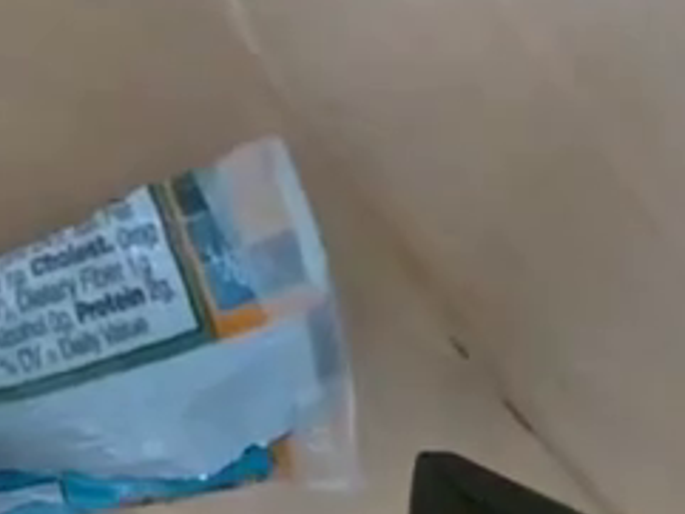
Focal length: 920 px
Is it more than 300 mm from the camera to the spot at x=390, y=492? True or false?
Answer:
false
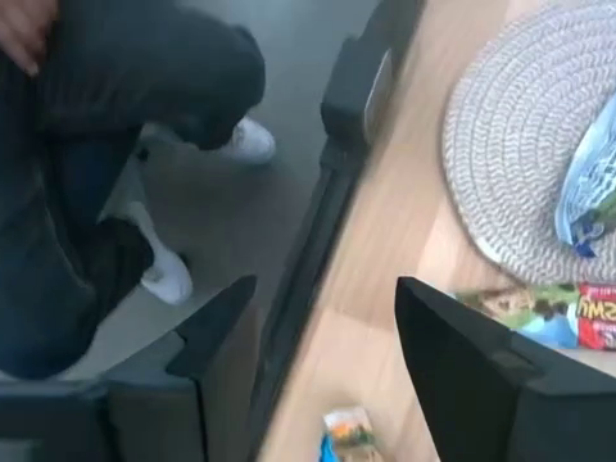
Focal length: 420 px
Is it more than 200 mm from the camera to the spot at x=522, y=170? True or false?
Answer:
true
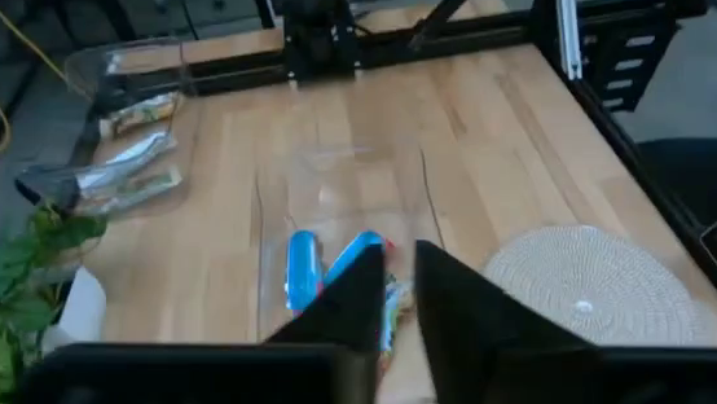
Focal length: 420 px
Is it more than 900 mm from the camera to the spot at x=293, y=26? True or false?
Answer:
false
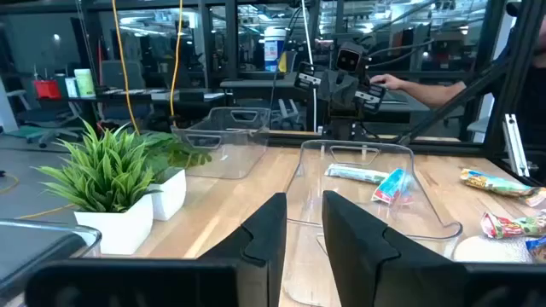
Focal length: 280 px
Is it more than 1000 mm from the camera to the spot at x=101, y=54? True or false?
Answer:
true
